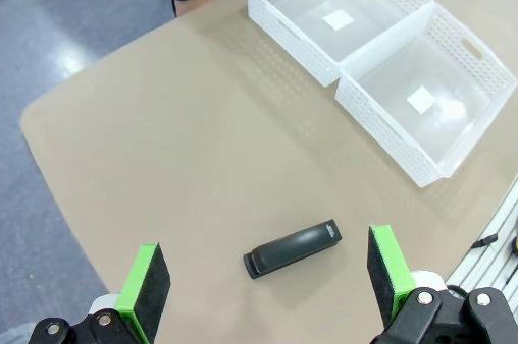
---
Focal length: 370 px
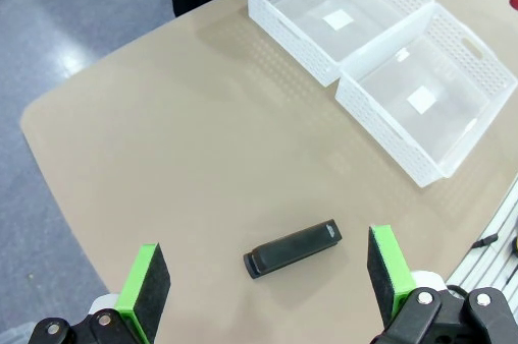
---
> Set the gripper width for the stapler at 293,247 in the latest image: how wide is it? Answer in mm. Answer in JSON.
{"estimate_mm": 32}
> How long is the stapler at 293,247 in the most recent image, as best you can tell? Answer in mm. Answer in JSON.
{"estimate_mm": 120}
